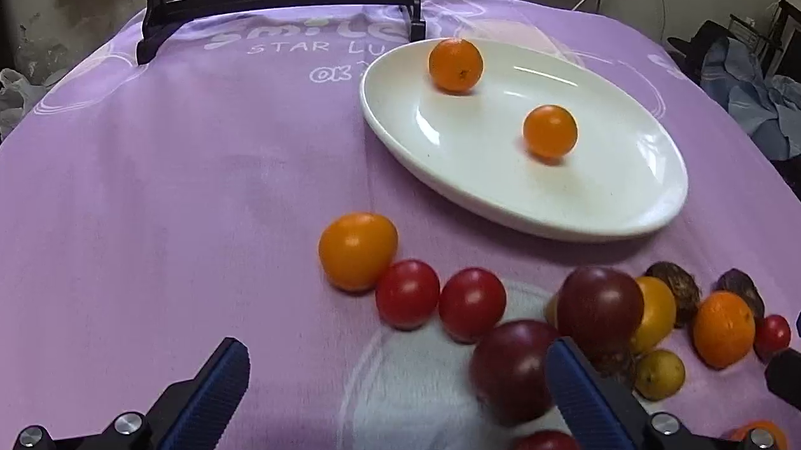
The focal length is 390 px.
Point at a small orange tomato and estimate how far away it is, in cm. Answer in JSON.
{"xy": [357, 247], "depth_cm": 17.4}
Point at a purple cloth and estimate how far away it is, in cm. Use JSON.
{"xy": [149, 218], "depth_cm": 20.8}
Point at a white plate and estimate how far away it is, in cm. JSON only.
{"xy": [623, 182], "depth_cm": 25.8}
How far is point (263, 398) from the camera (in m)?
0.150
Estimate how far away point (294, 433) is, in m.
0.141
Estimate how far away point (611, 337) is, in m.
0.133
